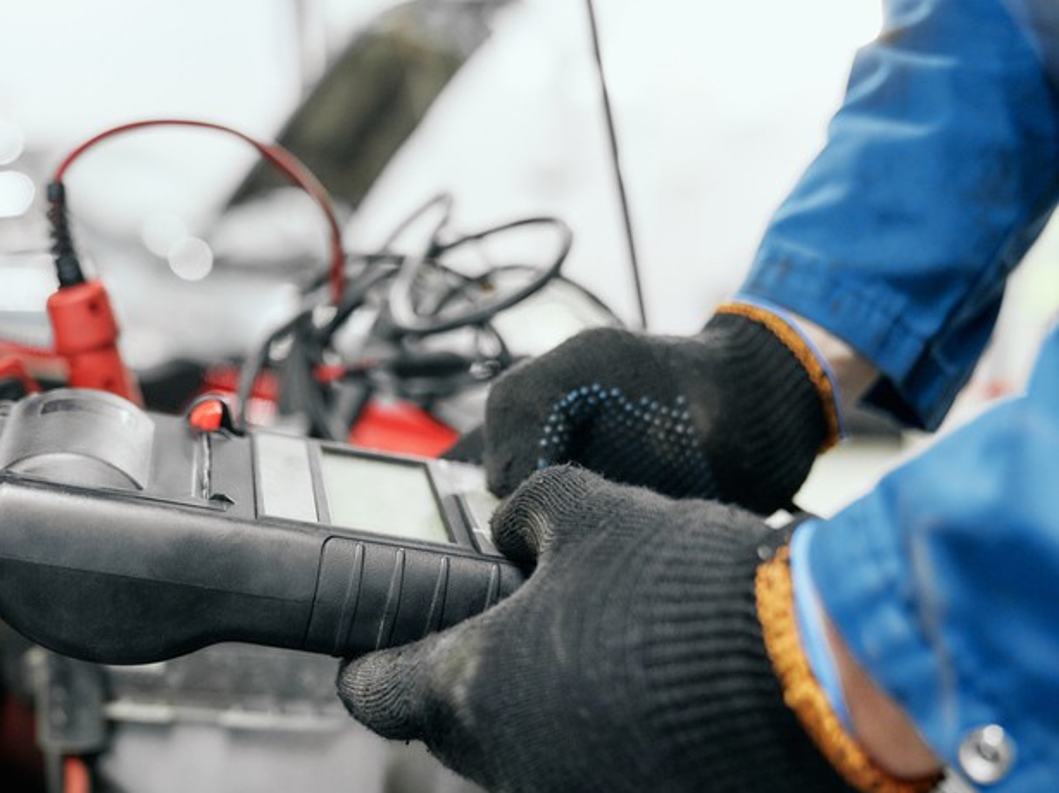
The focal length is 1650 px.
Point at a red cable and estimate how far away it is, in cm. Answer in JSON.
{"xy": [268, 154], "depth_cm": 71.7}
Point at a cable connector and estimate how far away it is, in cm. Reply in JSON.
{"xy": [62, 237], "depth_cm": 65.3}
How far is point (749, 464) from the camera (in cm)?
64.7
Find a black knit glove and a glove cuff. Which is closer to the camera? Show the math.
Black knit glove: at (670, 412), depth ≈ 63.4 cm
Glove cuff: at (814, 695), depth ≈ 46.5 cm
Depths: 46.5 < 63.4
Closer to the camera: glove cuff
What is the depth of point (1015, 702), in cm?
45.3
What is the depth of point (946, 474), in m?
0.458
